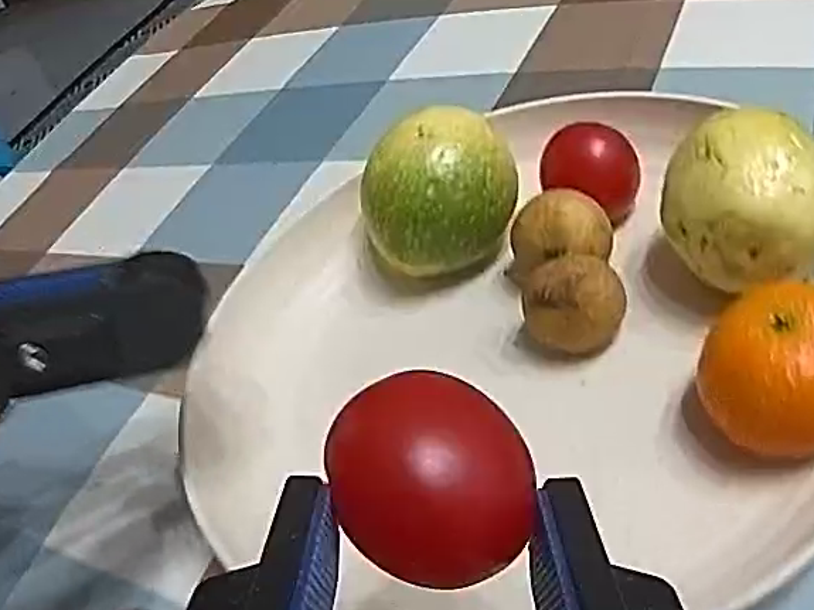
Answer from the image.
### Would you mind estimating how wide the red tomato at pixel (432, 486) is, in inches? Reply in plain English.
The width of the red tomato at pixel (432, 486) is 1.1 in.

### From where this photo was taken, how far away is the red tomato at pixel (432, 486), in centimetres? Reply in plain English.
From the lens, the red tomato at pixel (432, 486) is about 11.2 cm away.

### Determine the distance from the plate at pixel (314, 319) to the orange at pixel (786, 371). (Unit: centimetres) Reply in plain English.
Taking depth into account, the plate at pixel (314, 319) and the orange at pixel (786, 371) are 15.2 cm apart.

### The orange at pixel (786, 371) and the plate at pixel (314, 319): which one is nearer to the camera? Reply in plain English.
Between the orange at pixel (786, 371) and the plate at pixel (314, 319), the one more in the foreground is the orange.

